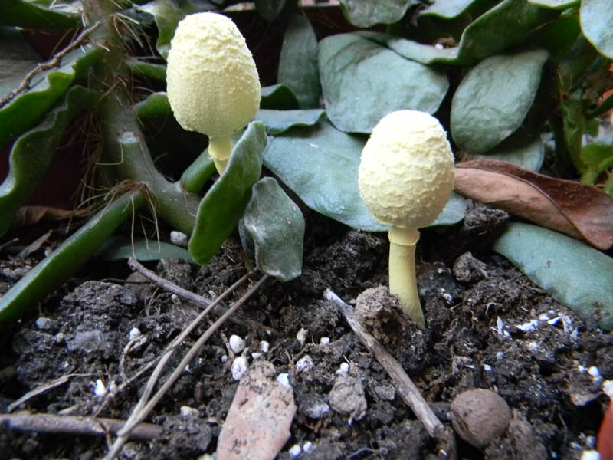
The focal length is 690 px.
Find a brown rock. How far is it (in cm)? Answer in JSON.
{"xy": [480, 416], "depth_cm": 15.5}
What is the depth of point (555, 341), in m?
0.175
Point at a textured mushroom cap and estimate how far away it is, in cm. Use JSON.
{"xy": [211, 76], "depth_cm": 16.8}
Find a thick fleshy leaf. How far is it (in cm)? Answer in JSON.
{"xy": [331, 175], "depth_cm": 20.8}
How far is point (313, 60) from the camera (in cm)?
24.8
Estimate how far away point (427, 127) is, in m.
0.159
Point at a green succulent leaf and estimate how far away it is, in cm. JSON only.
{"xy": [227, 195], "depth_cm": 17.3}
